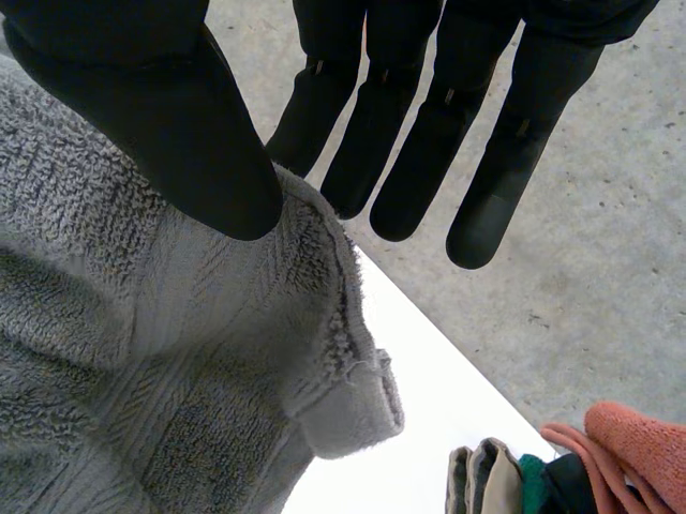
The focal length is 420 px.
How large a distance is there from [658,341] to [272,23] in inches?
27.17

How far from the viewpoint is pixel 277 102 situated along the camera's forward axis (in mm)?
639

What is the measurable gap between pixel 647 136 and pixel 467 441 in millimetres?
422

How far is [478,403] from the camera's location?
52.7cm

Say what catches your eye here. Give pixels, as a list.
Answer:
- towel [139, 354]

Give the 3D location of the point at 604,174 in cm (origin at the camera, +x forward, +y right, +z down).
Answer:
(52.9, 33.4, -10.1)

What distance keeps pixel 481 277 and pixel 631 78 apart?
0.996 ft

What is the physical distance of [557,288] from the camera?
1.860 ft

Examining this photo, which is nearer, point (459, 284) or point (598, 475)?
point (598, 475)

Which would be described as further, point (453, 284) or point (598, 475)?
point (453, 284)

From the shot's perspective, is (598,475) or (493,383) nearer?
(598,475)

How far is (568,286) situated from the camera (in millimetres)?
562

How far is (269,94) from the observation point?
0.639 meters

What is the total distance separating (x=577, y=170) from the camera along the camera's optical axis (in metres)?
0.538

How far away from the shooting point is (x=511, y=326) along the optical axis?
23.39 inches

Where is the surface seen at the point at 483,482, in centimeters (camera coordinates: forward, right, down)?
(30.7, 10.6, 16.8)

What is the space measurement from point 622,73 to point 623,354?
1.171 ft

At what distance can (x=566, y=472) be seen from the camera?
26.4cm
